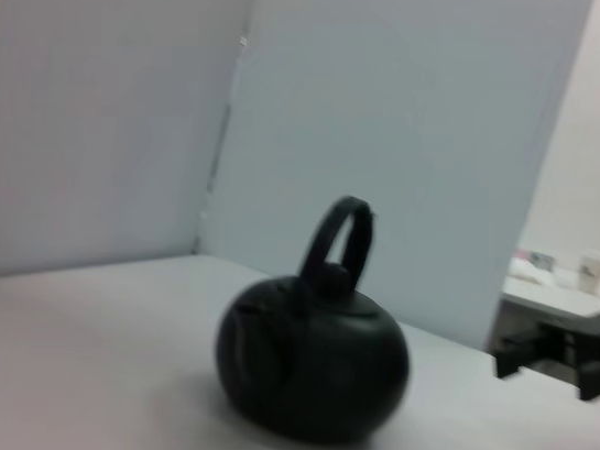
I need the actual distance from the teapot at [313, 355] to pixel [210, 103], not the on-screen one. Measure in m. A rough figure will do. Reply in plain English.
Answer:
Between the teapot at [313, 355] and pixel [210, 103], the distance is 0.53 meters.
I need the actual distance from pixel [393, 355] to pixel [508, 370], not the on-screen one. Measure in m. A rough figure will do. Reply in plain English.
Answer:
Between pixel [393, 355] and pixel [508, 370], the distance is 0.08 meters.
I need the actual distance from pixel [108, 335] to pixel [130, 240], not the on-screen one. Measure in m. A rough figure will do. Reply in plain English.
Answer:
Between pixel [108, 335] and pixel [130, 240], the distance is 0.26 meters.
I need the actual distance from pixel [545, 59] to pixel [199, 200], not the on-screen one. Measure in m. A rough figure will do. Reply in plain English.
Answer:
Between pixel [545, 59] and pixel [199, 200], the distance is 0.47 meters.
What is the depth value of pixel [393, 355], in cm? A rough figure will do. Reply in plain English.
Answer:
The distance between the lens and pixel [393, 355] is 43 centimeters.
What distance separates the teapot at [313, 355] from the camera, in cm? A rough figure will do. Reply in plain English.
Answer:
The teapot at [313, 355] has a depth from the camera of 40 centimeters.
